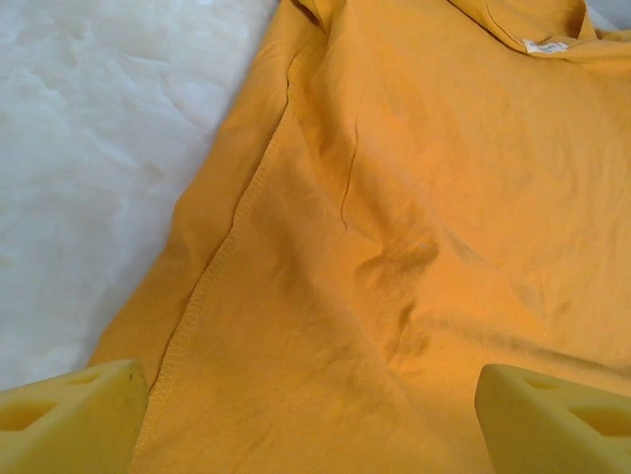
1. Could you estimate how far point x=420, y=431 is from the camera (millimeters)?
211 mm
2. What's the range from the camera to point x=265, y=336 (millimeters)?
193 mm
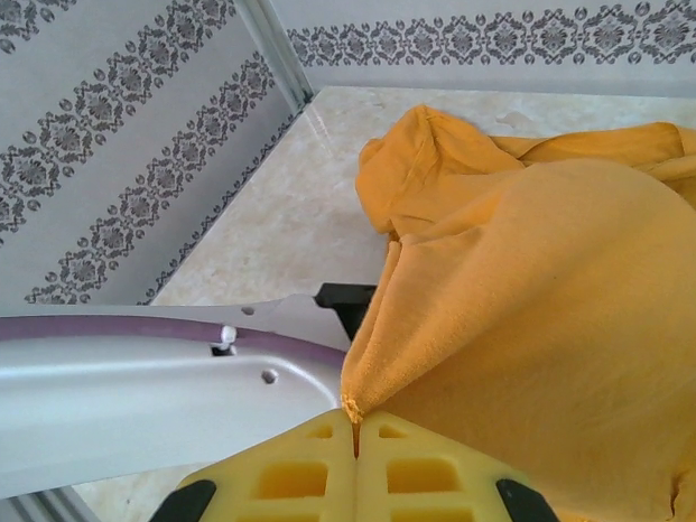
3. Could you estimate how far point x=646, y=138 is from the camera (millimeters)?
461 mm
4. What's the range from the camera to point x=86, y=184 (millimeters)?
590 mm
